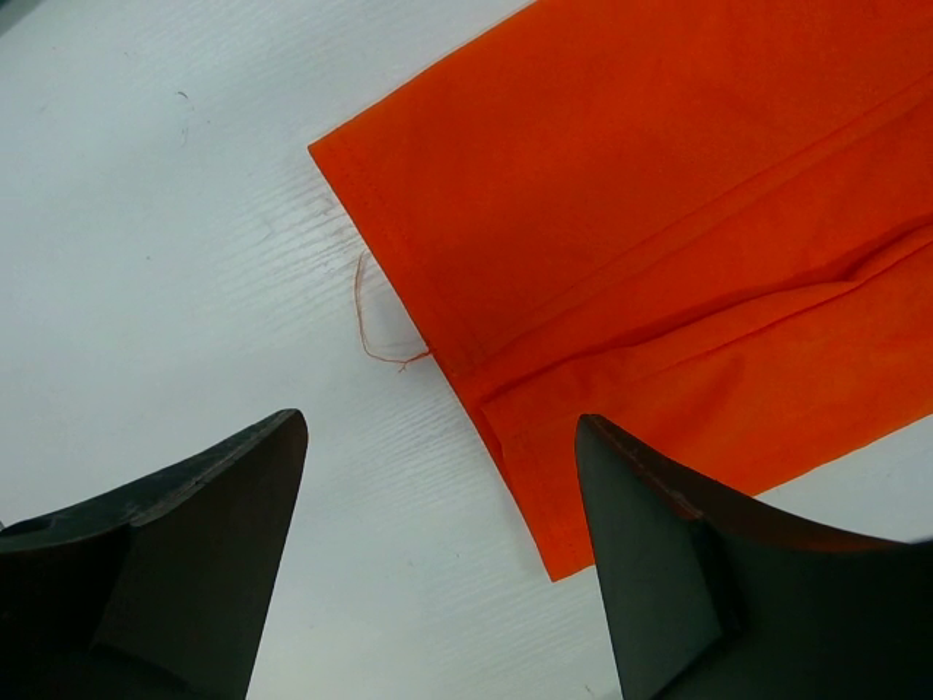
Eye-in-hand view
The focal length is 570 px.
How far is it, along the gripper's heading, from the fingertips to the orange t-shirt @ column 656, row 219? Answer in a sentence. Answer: The axial distance from the jaws to the orange t-shirt @ column 656, row 219 is 12.6 centimetres.
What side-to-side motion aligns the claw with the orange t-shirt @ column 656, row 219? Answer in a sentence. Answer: To be in line with the orange t-shirt @ column 656, row 219, the fingertips should slide 9.2 centimetres to the right.
